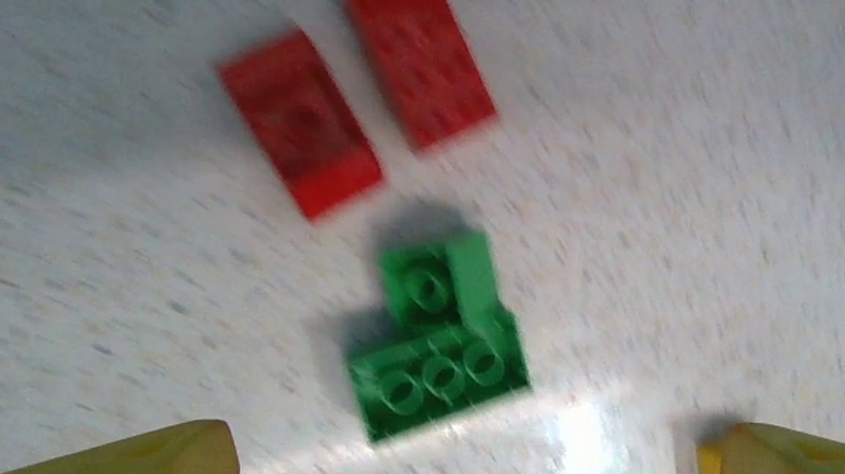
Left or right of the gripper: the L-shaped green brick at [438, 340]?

left

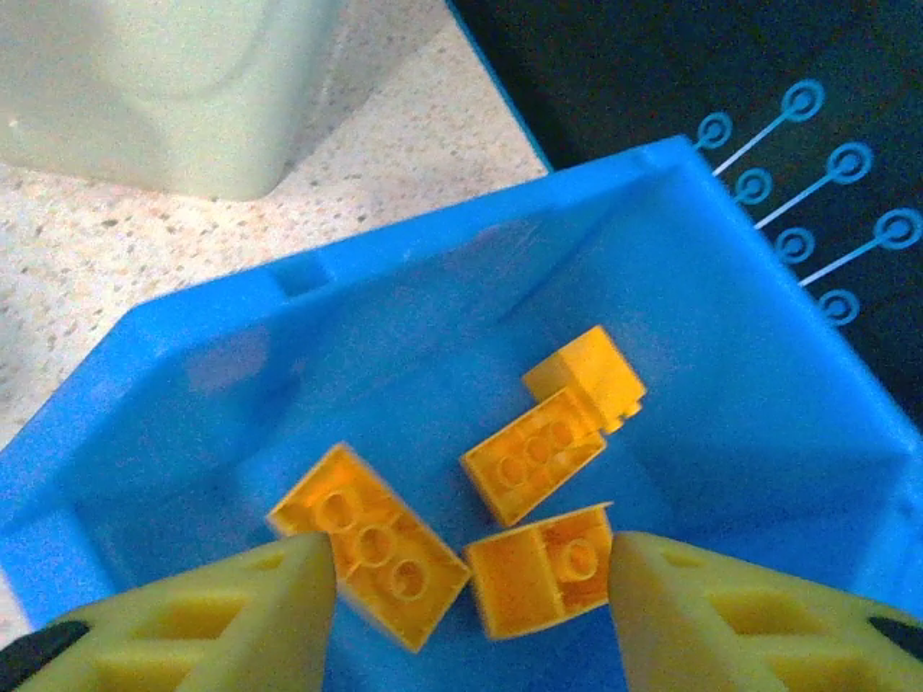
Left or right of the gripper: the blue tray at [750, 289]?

right

